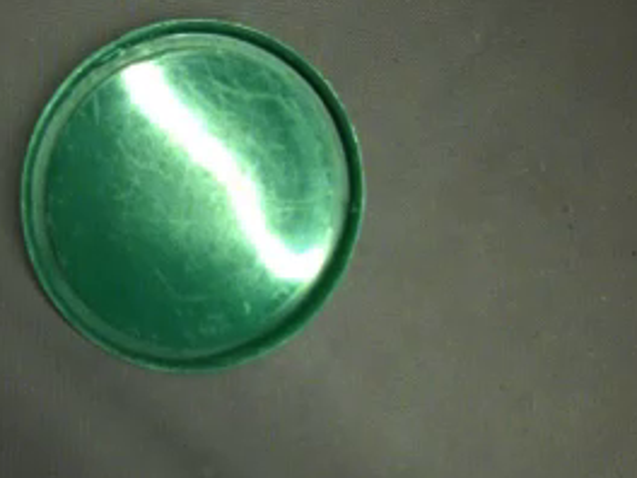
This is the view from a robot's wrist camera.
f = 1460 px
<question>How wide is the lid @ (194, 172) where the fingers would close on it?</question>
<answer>7.4 cm.</answer>
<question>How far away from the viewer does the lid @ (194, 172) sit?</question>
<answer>31.0 cm.</answer>
